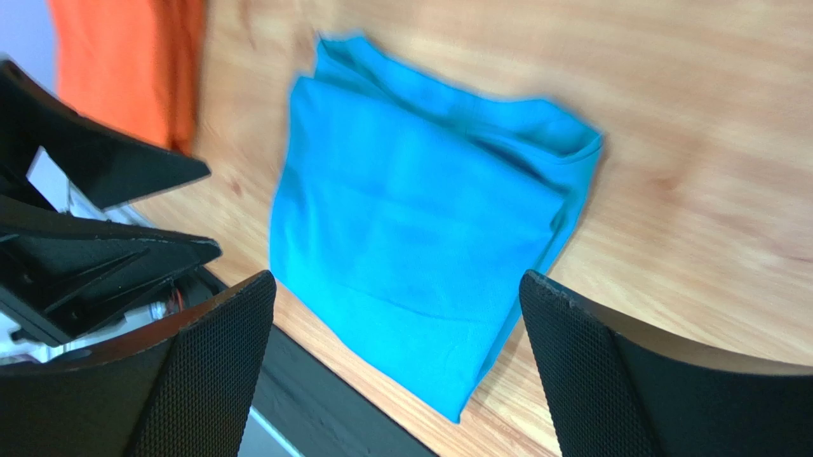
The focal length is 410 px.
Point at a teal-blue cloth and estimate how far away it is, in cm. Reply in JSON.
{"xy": [430, 197], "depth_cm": 27.2}
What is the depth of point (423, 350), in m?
0.280
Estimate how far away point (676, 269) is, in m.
0.221
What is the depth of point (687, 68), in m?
0.204
